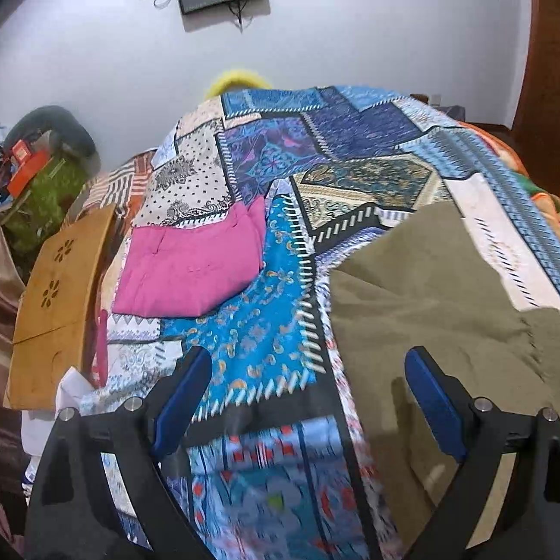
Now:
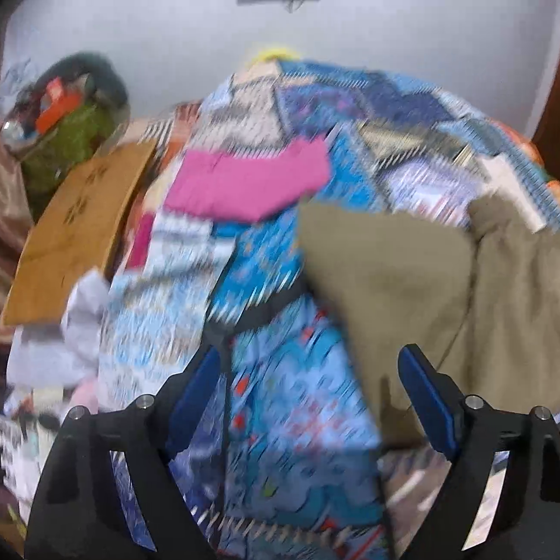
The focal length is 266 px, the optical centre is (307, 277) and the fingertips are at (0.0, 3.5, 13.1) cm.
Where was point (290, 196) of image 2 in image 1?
[229, 284]
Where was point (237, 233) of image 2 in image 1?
[183, 332]
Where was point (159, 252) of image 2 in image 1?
[116, 362]
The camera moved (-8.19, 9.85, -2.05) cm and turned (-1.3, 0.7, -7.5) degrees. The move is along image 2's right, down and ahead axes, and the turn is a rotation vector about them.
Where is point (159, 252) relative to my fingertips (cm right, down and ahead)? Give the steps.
In image 1: (116, 362)
Lens distortion: too large to triangulate
Depth by eye ≈ 28.4 cm
Right of the camera ≈ -17.9 cm
Down from the camera ≈ -3.1 cm
From the fingertips = (right, down, depth) − fingertips = (-17.9, -3.1, 28.4) − (0.0, 3.5, 13.1) = (-17.9, -6.6, 15.3) cm
Between the fingers? no
